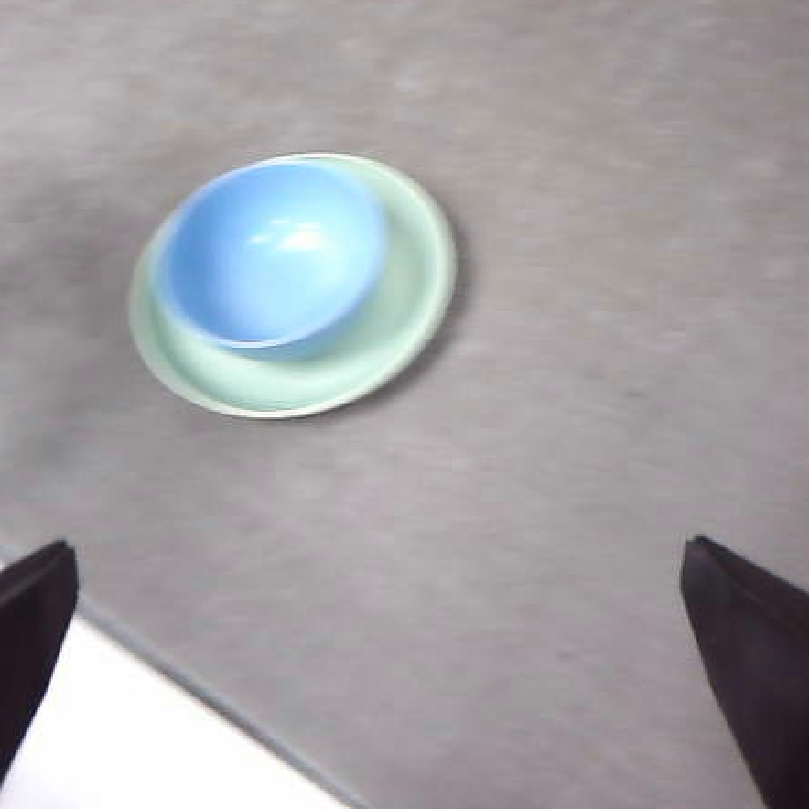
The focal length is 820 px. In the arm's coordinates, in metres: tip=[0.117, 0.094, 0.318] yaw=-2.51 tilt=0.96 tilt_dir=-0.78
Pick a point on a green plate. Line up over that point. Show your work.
Green plate: at (403, 313)
Where the gripper would land: (520, 792)
Offset right in the image ≈ -0.048 m
Offset up in the image ≈ 0.257 m
Image right, in the arm's axes = (cos(yaw), sin(yaw)) = (cos(-2.51), sin(-2.51)) = (-0.807, -0.590)
Image up, in the arm's axes = (-sin(yaw), cos(yaw)) = (0.590, -0.807)
Move = offset right × image right + offset up × image up = -0.048 × (-0.807, -0.590) + 0.257 × (0.590, -0.807) = (0.190, -0.179) m
New position = tip + move = (0.117, 0.094) + (0.190, -0.179) = (0.307, -0.085) m
Distance to move = √(0.190² + (-0.179)²) = 0.261 m
Lined up before the move (within 0.02 m)? 0.261 ≥ 0.02, so no
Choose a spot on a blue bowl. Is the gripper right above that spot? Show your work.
Blue bowl: at (268, 258)
Where the gripper would land: (520, 792)
Offset right in the image ≈ -0.133 m
Offset up in the image ≈ 0.301 m
Image right, in the arm's axes = (cos(yaw), sin(yaw)) = (cos(-2.51), sin(-2.51)) = (-0.807, -0.590)
Image up, in the arm's axes = (-sin(yaw), cos(yaw)) = (0.590, -0.807)
Move = offset right × image right + offset up × image up = -0.133 × (-0.807, -0.590) + 0.301 × (0.590, -0.807) = (0.285, -0.164) m
New position = tip + move = (0.117, 0.094) + (0.285, -0.164) = (0.402, -0.070) m
Distance to move = √(0.285² + (-0.164)²) = 0.329 m
Lined up (within 0.02 m)? 0.329 ≥ 0.02, so no
